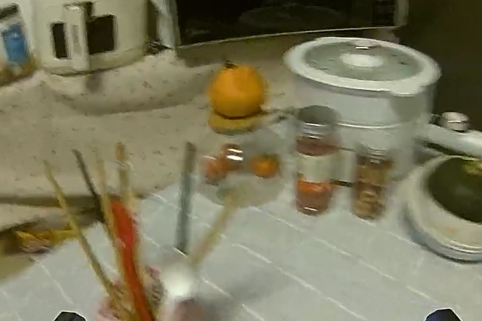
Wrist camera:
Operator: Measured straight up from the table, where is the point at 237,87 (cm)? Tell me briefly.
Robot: Its height is 16.9 centimetres.
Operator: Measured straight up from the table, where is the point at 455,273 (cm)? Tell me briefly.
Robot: Its height is 0.0 centimetres.
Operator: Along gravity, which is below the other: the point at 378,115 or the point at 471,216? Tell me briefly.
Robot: The point at 471,216 is lower.
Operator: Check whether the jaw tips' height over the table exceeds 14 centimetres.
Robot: Yes
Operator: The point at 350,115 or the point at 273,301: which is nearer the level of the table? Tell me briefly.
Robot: It's the point at 273,301.
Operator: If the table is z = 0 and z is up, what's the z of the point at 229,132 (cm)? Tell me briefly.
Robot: Its height is 10.8 centimetres.
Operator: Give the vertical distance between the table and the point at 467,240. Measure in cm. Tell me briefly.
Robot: It's 4.5 centimetres up.
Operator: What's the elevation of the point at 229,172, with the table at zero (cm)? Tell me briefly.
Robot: Its height is 3.5 centimetres.
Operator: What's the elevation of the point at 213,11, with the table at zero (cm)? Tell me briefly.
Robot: Its height is 23.3 centimetres.
